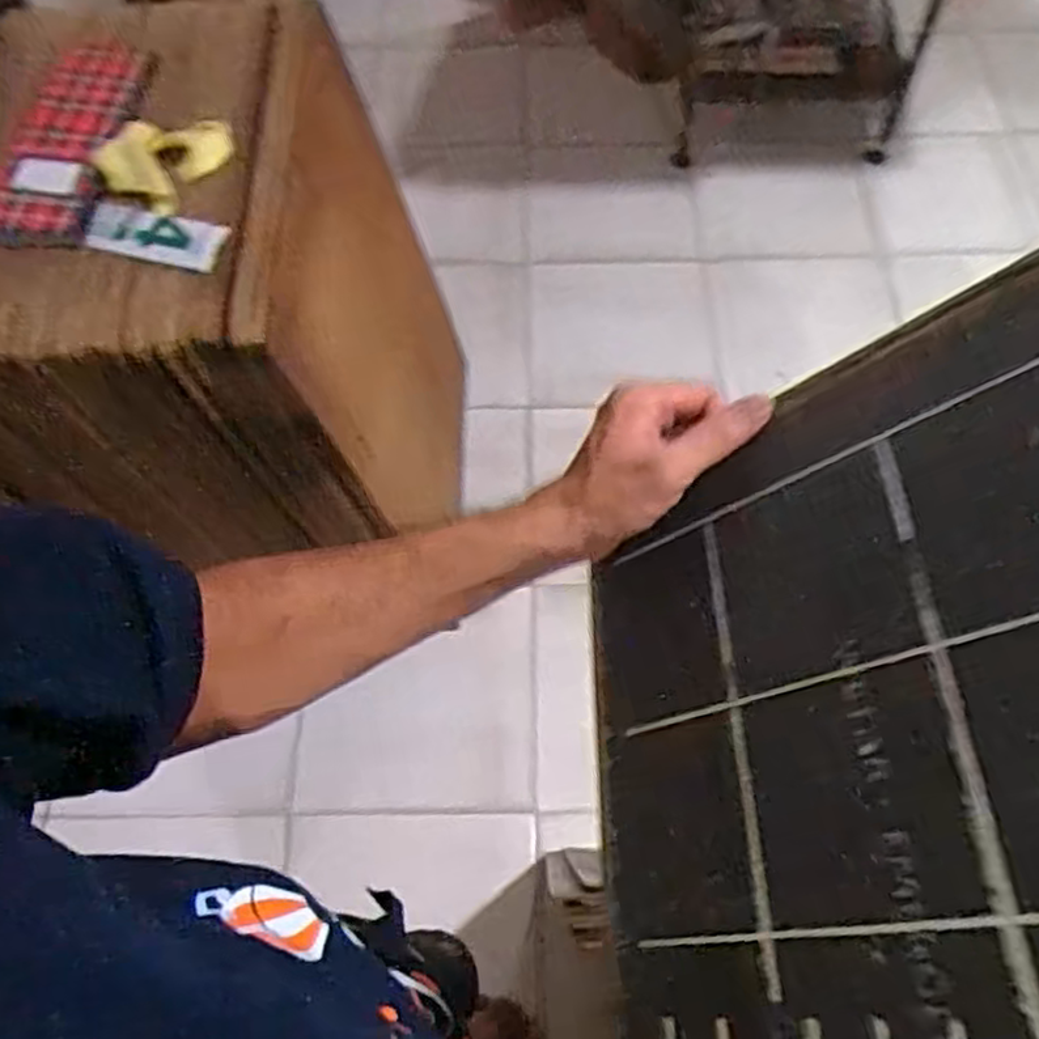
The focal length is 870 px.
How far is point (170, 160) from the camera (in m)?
0.924
